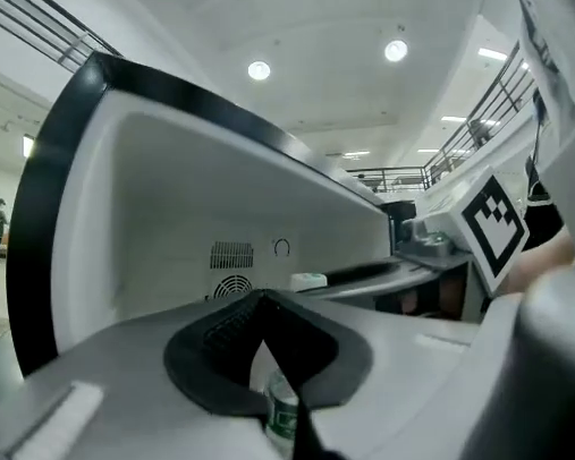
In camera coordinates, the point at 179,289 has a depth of 23.2 cm.
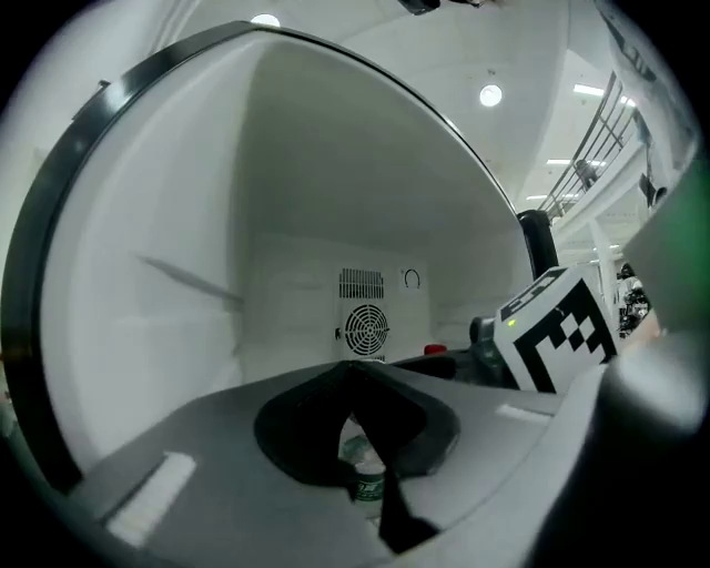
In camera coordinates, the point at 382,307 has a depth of 28.7 cm.
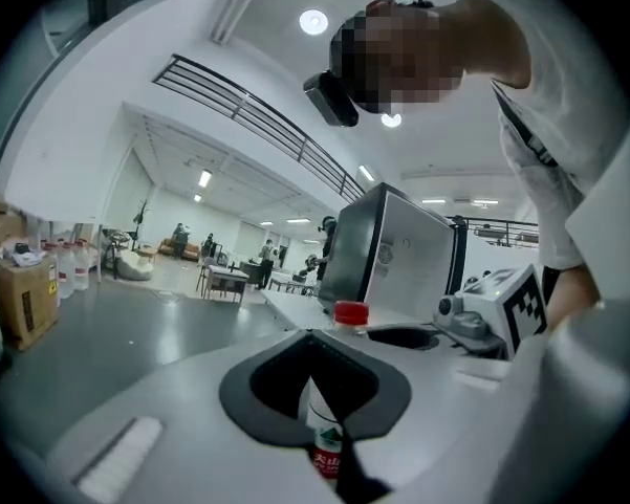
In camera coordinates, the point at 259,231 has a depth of 717.9 cm.
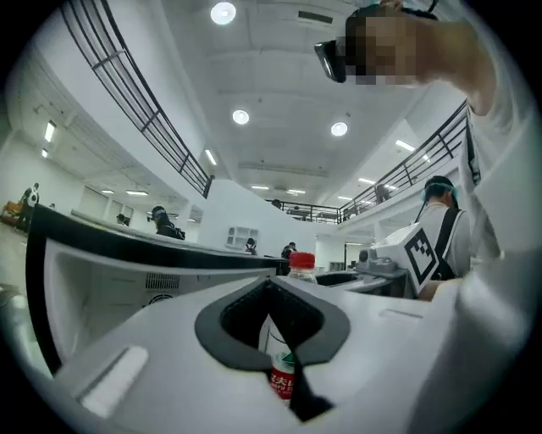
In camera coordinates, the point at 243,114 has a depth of 342.8 cm.
